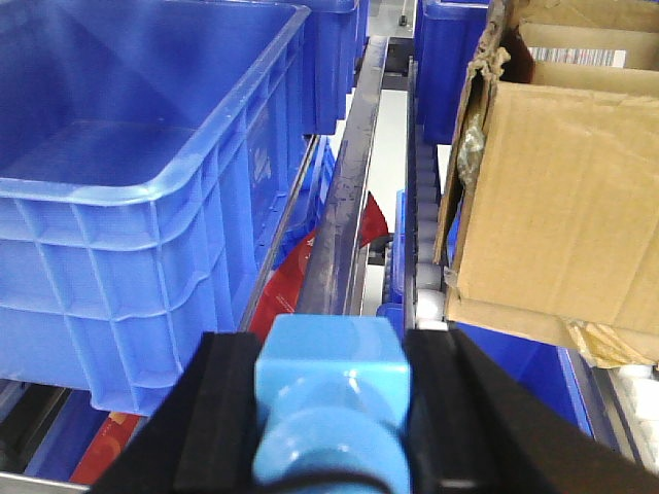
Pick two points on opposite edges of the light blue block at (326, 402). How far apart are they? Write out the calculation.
Real span ≈ 2.8 cm
Endpoints: (256, 401), (409, 405)
Span in pixels = sqrt((409 - 256)^2 + (405 - 401)^2) = 153 px
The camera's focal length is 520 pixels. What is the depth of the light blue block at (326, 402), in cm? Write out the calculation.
Distance from the camera = focal length * real span / span in pixels = 520 * 2.8 / 153 = 9.5 cm
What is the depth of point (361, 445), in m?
0.080
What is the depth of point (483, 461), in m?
0.078
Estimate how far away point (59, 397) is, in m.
0.390
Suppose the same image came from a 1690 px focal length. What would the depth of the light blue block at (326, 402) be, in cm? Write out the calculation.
Distance from the camera = focal length * real span / span in pixels = 1690 * 2.8 / 153 = 30.9 cm
